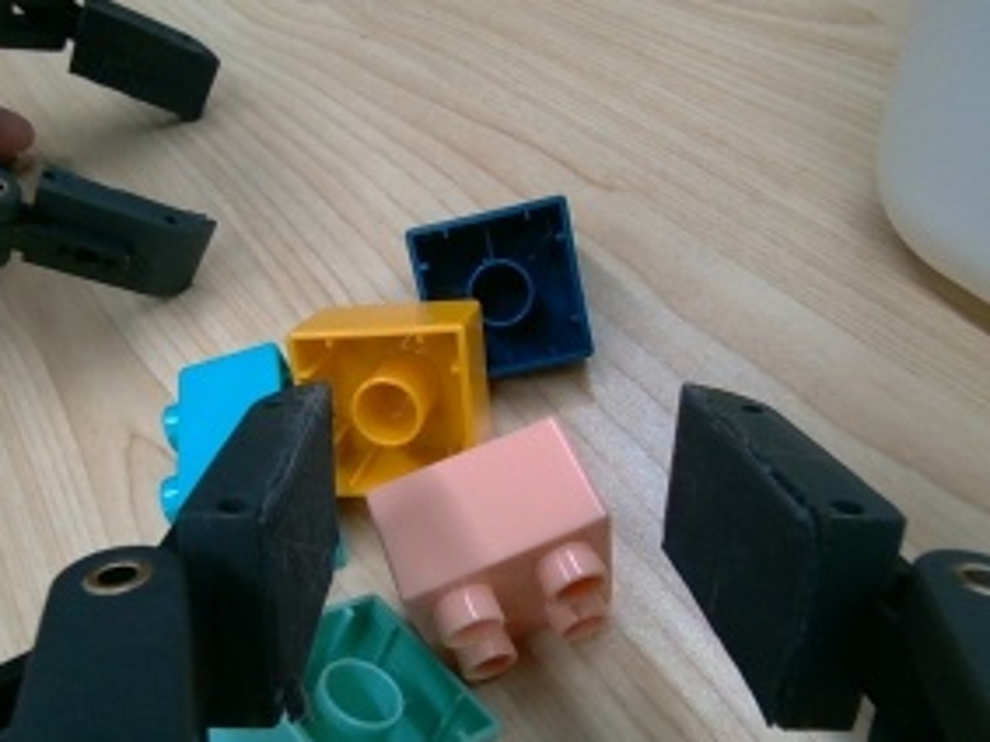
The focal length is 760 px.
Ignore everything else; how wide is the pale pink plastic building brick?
about 30 mm

